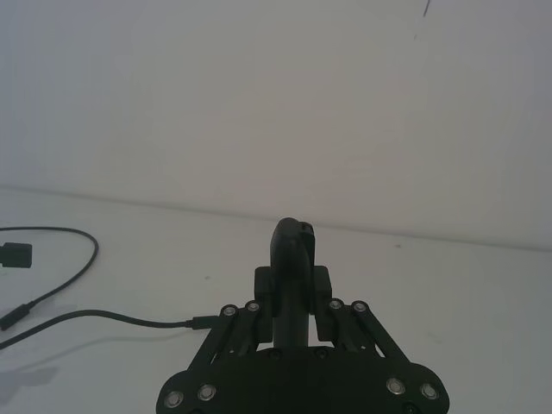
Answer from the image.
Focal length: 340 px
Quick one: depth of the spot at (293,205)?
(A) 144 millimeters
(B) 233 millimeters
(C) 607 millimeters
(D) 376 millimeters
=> (C)
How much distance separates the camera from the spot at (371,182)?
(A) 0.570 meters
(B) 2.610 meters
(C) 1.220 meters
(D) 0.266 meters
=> (A)
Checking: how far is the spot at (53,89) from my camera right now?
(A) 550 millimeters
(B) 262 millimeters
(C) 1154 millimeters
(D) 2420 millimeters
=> (A)
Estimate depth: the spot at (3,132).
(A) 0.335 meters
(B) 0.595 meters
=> (B)
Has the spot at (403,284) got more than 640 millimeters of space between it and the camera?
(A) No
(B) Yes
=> (A)
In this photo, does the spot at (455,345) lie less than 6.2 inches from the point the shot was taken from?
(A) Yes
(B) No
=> (B)
